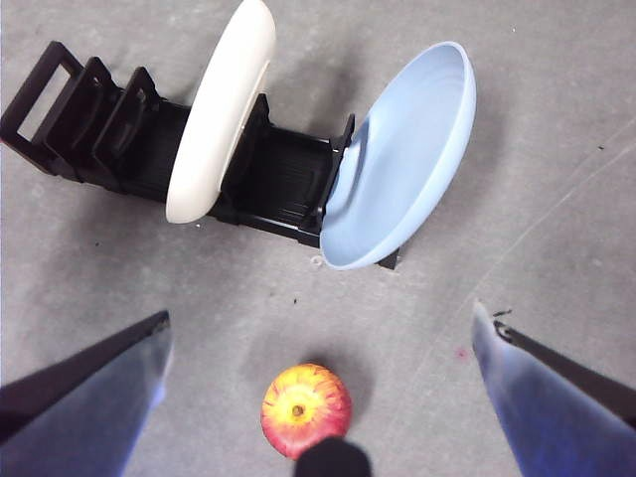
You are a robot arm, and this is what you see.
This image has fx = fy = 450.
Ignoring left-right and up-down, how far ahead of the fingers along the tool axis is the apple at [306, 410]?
About 15.1 centimeters
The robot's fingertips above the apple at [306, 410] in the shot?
Yes
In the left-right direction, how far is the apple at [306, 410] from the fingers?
1.4 centimeters to the left
